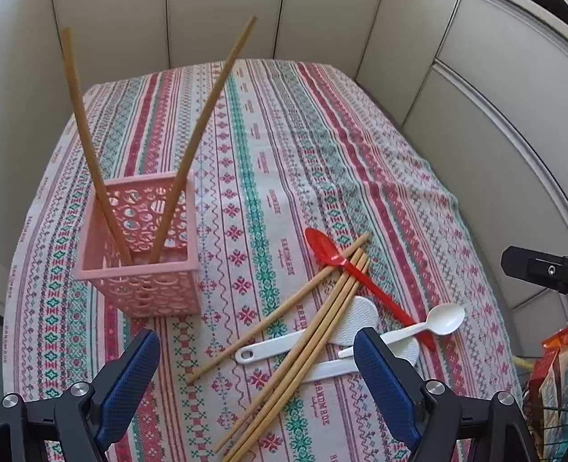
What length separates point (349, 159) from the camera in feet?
1.273

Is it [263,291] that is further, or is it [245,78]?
[245,78]

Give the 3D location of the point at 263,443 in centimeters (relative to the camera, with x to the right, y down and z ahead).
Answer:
(-1.3, 16.9, 17.4)

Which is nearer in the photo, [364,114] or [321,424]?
[321,424]

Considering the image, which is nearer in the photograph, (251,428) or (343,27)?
(251,428)

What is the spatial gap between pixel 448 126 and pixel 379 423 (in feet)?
2.793

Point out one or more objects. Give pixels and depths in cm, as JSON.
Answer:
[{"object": "striped tablecloth", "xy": [279, 142], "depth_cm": 38.1}, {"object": "pink perforated basket", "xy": [142, 251], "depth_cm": 23.8}, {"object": "red spoon", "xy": [351, 273], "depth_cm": 26.5}, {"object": "white spoon", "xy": [432, 323], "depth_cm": 25.4}]

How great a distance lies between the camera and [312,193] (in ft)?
1.058

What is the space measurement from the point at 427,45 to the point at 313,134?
2.339ft

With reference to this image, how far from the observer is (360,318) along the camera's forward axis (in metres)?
0.247

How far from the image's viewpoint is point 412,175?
0.401 metres

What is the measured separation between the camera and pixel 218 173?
33.0 centimetres

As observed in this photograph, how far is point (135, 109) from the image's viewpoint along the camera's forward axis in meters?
0.383

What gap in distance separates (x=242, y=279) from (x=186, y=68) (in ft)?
1.597

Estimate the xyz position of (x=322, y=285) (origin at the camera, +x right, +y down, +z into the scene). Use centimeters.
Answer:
(3.8, 5.2, 26.4)

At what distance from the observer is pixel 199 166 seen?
33.0 centimetres

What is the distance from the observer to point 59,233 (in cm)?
23.6

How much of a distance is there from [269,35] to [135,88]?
0.679 meters
